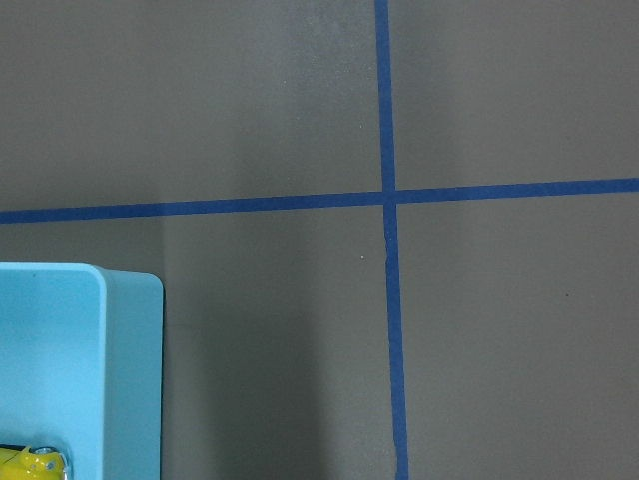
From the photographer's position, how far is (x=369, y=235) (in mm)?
353

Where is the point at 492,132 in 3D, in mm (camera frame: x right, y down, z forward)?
(131, -80, 349)

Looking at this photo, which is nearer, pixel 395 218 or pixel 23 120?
pixel 395 218

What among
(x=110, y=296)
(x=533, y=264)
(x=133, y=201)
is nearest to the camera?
(x=110, y=296)

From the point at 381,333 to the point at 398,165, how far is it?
0.422 ft

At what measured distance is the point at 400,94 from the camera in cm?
35.5

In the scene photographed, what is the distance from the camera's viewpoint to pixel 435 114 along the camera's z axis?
353 mm

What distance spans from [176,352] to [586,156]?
0.347 m

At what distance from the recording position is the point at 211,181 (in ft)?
1.190

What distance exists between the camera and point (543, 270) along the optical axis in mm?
344

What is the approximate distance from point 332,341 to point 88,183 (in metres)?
0.232

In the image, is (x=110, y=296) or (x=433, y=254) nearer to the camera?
(x=110, y=296)

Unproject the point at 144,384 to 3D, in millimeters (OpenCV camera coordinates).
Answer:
(-122, 101, 319)

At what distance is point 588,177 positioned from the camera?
344 mm

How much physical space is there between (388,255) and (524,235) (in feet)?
0.335

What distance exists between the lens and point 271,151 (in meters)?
0.360

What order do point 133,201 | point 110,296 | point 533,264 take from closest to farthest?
point 110,296 → point 533,264 → point 133,201

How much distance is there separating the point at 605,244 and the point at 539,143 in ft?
0.293

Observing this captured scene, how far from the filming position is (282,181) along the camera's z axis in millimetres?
359

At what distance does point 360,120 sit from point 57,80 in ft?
0.817

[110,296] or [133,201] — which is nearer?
[110,296]

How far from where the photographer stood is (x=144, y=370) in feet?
1.046

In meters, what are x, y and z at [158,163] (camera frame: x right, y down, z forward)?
(-0.128, -0.059, 0.366)
